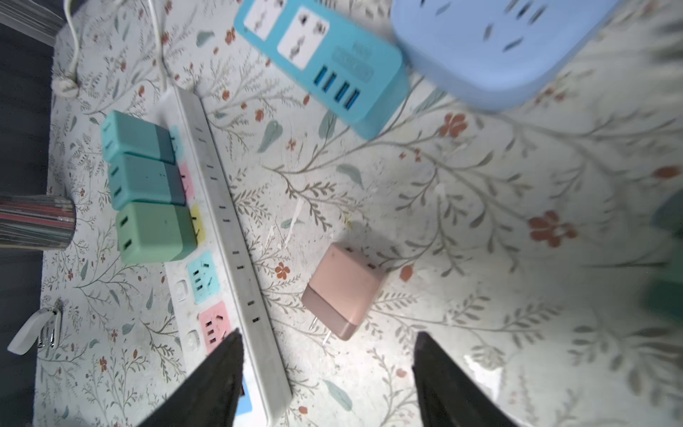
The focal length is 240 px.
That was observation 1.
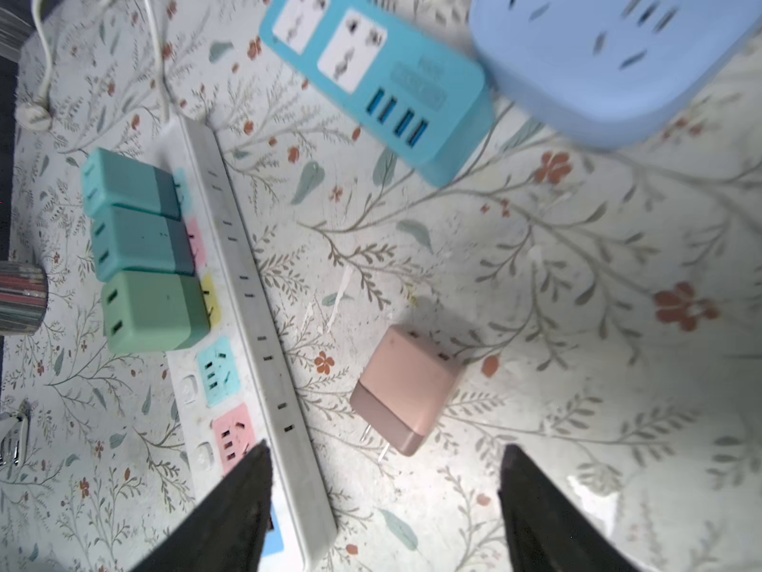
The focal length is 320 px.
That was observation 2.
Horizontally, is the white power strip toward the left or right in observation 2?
left

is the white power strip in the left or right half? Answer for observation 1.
left

